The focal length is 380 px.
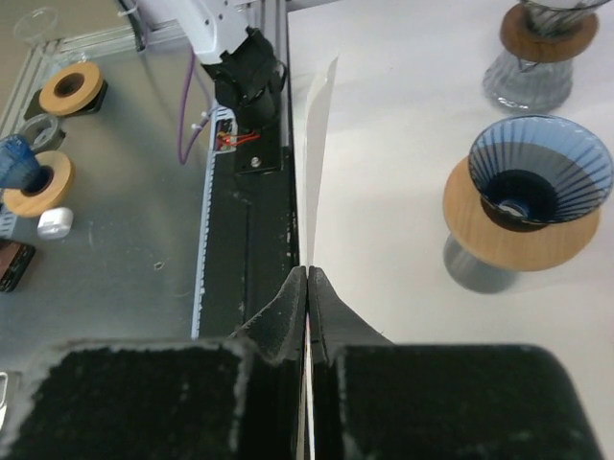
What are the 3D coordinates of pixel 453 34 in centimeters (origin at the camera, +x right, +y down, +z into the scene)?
(22.7, -31.8, 59.5)

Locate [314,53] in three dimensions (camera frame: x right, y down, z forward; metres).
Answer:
(0.005, -0.309, 0.642)

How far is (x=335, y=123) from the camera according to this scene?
0.569 m

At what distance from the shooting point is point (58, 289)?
21.30 inches

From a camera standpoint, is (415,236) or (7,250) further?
(7,250)

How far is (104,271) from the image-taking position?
21.15 inches

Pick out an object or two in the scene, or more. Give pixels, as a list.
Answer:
- white coffee filter (317, 163)

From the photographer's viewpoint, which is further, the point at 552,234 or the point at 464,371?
the point at 552,234

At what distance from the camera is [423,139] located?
0.523 meters

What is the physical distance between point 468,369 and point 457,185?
1.061ft

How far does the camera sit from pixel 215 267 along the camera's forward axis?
50.3 cm

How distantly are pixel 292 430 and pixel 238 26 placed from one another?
0.483 metres

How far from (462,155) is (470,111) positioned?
76 millimetres

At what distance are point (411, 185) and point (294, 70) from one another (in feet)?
0.984

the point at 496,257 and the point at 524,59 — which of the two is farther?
the point at 524,59

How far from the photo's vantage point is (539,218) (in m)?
0.313

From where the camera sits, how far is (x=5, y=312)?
542 mm

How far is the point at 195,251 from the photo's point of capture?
0.520 metres
